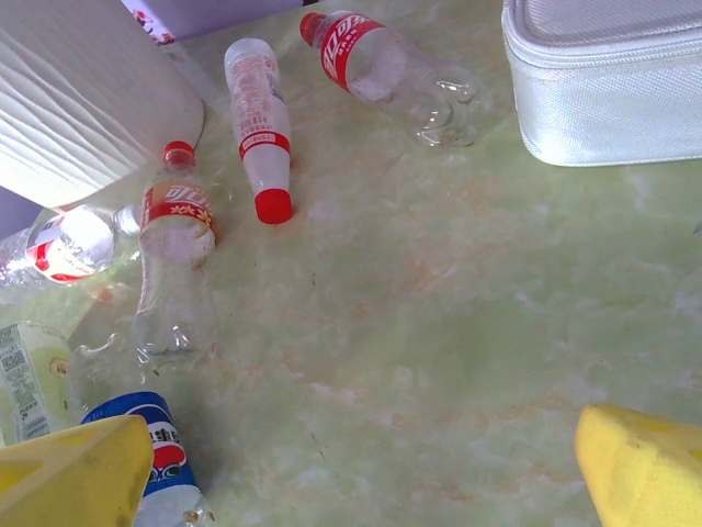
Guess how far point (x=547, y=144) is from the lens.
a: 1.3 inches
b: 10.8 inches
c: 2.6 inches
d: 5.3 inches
b: 10.8 inches
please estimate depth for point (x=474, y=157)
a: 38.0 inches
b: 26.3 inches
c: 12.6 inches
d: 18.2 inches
c: 12.6 inches
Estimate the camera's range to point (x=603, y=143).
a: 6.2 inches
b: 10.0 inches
b: 10.0 inches
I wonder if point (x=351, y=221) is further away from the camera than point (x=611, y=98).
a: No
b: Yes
b: Yes
